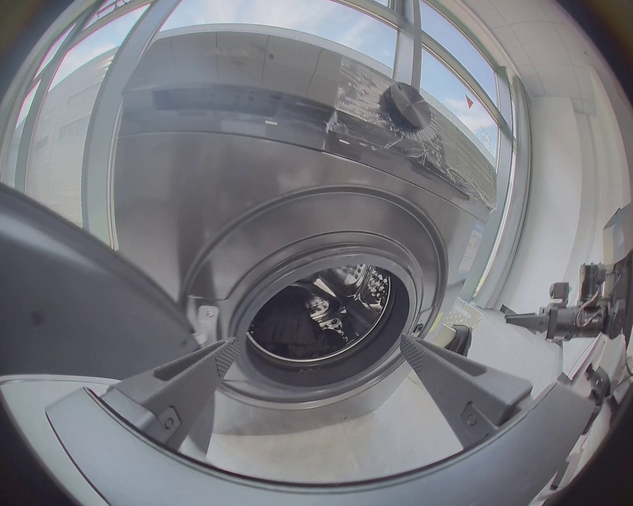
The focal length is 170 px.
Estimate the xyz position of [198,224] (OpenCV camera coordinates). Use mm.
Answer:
(-108, -26, 137)

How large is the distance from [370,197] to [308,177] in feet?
0.254

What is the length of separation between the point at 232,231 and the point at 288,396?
350 mm

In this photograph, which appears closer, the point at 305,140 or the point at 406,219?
the point at 305,140

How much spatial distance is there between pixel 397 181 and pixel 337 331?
51.6 cm

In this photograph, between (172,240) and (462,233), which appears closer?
(172,240)

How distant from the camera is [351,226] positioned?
194 mm

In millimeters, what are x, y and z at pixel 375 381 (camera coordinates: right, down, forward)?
(149, 325, 355)

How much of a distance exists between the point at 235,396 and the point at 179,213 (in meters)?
0.324

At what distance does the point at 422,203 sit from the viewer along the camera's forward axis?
0.639 ft

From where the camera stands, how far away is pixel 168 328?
10.7 cm

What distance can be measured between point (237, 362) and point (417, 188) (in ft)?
1.139

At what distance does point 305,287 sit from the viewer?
1.832ft

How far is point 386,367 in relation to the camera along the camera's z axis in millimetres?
351

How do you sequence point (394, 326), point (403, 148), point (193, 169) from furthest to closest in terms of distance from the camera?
point (394, 326), point (403, 148), point (193, 169)

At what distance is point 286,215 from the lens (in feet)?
0.542

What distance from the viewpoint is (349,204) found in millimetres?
182

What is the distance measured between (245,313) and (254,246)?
8.5 cm

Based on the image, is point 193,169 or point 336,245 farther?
point 336,245

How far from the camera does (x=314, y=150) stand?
14.0cm

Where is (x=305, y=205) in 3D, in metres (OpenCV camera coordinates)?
(-0.011, -0.047, 0.167)

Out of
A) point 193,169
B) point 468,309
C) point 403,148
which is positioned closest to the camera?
point 193,169

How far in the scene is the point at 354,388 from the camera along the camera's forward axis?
350 millimetres
